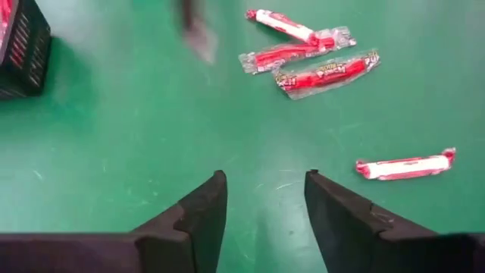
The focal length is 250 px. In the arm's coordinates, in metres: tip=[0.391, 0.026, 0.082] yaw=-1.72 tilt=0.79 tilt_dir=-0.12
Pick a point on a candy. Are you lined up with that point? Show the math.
Candy: at (402, 169)
Spot straight below the gripper: (262, 211)
Gap right in the picture ~ 0.106 m
Gap up in the picture ~ 0.028 m
Picture right, in the arm's axes = (cos(yaw), sin(yaw)) = (cos(-1.72), sin(-1.72)) = (-0.149, -0.989)
Picture up, in the arm's axes = (-sin(yaw), cos(yaw)) = (0.989, -0.149)
Move = gap right * picture right + gap up * picture up = 0.106 * (-0.149, -0.989) + 0.028 * (0.989, -0.149) = (0.012, -0.109) m
Goal = tip + move = (0.391, 0.026) + (0.012, -0.109) = (0.403, -0.083) m
Distance to move = sqrt(0.012**2 + (-0.109)**2) = 0.110 m
Lined up (within 0.02 m)? 0.110 >= 0.02, so no
